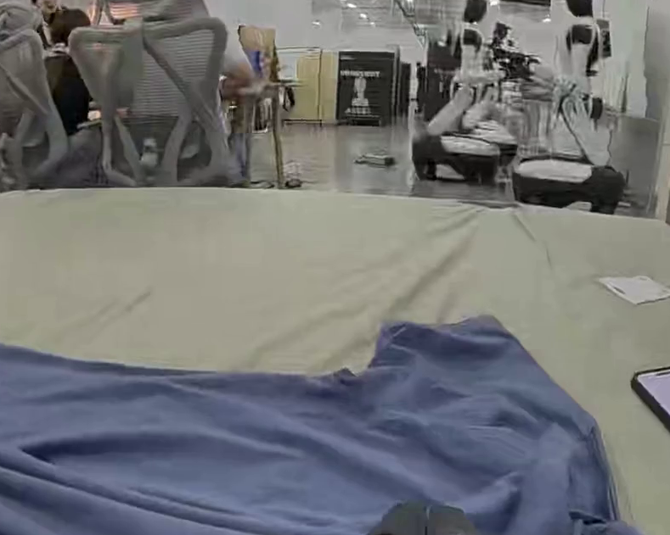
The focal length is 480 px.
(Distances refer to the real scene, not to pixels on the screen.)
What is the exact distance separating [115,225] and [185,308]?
450mm

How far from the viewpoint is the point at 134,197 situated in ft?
3.688

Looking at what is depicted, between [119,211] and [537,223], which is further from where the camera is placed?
[119,211]

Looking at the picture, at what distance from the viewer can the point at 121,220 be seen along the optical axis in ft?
3.075

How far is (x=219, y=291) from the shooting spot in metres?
0.597

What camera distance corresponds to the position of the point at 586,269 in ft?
2.152

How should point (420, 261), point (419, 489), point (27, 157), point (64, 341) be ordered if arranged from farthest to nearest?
point (27, 157) → point (420, 261) → point (64, 341) → point (419, 489)

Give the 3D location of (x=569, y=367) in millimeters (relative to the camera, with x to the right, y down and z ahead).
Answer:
(223, 96, 418)

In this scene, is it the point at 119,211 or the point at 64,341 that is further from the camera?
the point at 119,211

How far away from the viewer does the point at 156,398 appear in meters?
0.379

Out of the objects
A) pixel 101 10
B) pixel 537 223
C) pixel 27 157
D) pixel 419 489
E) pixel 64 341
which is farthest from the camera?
pixel 27 157

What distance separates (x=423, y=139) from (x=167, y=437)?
370.3cm

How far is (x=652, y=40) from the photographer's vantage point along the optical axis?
2.698 m

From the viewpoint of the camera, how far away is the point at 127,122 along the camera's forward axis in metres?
1.477

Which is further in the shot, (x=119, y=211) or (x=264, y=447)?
(x=119, y=211)

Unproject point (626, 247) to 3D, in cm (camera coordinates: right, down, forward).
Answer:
(51.3, -4.1, 75.0)

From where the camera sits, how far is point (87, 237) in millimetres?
832

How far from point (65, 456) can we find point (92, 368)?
116 mm

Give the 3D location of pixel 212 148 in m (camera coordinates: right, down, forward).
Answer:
(-0.421, -0.398, 1.593)

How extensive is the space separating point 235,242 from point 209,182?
0.936m

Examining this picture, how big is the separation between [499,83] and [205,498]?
12.394 ft

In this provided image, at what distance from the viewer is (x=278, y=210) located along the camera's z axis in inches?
38.05

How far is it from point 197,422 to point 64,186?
1869 mm
